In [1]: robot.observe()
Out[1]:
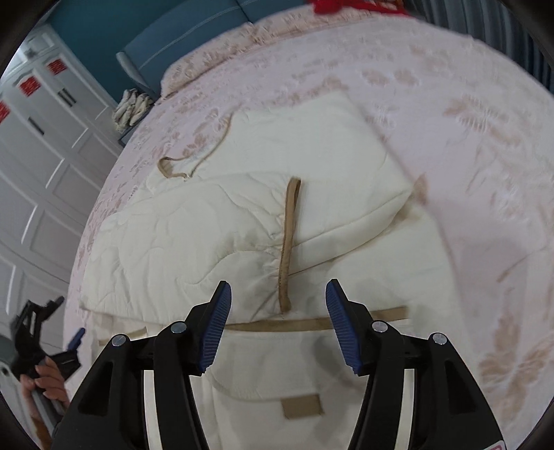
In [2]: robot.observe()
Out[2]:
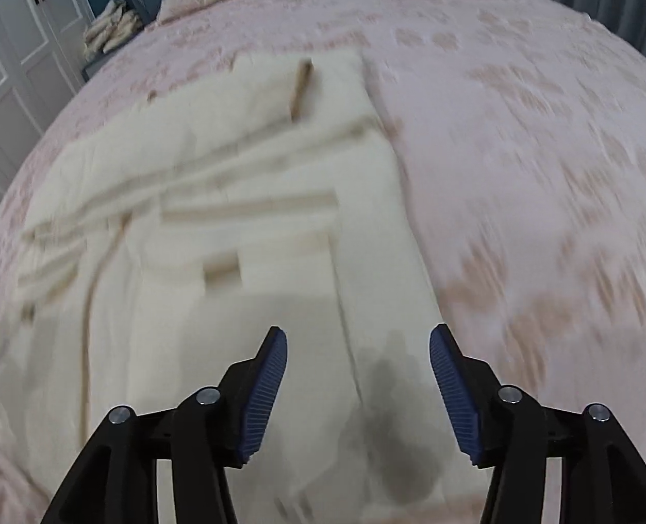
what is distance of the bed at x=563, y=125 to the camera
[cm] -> 26.1 centimetres
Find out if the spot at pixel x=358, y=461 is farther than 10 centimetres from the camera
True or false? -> true
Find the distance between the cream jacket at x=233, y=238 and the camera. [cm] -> 21.7 centimetres
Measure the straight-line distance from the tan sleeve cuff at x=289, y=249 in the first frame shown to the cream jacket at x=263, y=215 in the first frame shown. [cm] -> 5.4 centimetres
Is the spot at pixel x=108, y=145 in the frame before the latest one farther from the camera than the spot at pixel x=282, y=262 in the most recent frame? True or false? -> true
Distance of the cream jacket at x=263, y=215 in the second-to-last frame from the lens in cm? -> 20.5 centimetres
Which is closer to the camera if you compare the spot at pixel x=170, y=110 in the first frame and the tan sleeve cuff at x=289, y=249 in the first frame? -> the tan sleeve cuff at x=289, y=249 in the first frame
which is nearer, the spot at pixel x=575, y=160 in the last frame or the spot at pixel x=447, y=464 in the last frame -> the spot at pixel x=447, y=464 in the last frame
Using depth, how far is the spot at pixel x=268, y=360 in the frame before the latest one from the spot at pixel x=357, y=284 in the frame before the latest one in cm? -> 8.5 centimetres
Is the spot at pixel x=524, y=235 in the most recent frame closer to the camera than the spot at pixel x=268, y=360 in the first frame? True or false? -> false
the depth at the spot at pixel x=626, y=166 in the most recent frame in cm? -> 21.6 centimetres
